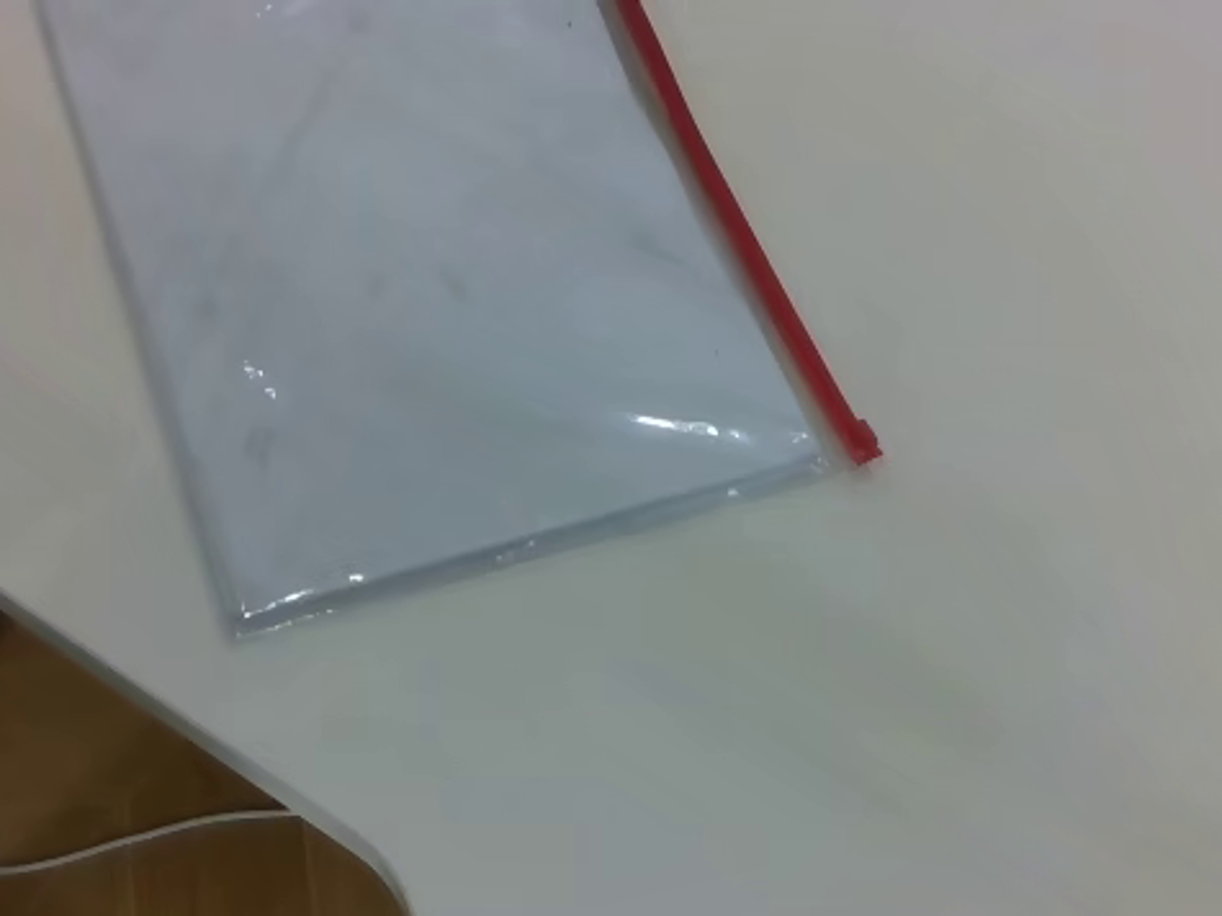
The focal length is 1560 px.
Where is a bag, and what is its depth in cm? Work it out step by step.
Pixel: (423, 286)
Edge pixels: (135, 326), (709, 153)
Size in pixels = sqrt((709 - 135)^2 + (326 - 153)^2) = 600 px
Actual size: about 23.1 cm
Distance = focal length * actual size / size in pixels = 1560 * 23.1 / 600 = 60.1 cm
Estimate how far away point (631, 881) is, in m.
0.482
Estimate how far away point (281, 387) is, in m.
0.555
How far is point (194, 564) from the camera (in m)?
0.520
